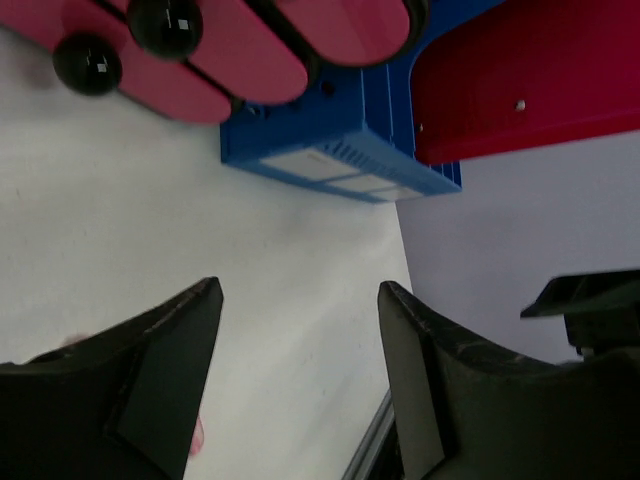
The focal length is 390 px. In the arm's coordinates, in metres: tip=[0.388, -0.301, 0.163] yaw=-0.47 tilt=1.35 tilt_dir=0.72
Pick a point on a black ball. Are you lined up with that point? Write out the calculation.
Black ball: pixel (87, 65)
Spot straight below the gripper: (90, 304)
Gap right in the picture: about -0.044 m
Gap up in the picture: about 0.110 m
Picture right, in the arm's axes = (cos(yaw), sin(yaw)) = (cos(-0.47), sin(-0.47)) = (0.892, -0.453)
Picture up, in the arm's axes = (-sin(yaw), cos(yaw)) = (0.453, 0.892)
Move = gap right * picture right + gap up * picture up = -0.044 * (0.892, -0.453) + 0.110 * (0.453, 0.892) = (0.011, 0.118) m
Goal = tip + move = (0.388, -0.301) + (0.011, 0.118) = (0.399, -0.183) m
Distance to move = sqrt(0.011^2 + 0.118^2) = 0.119 m
Lined up (within 0.02 m)? 0.119 >= 0.02, so no
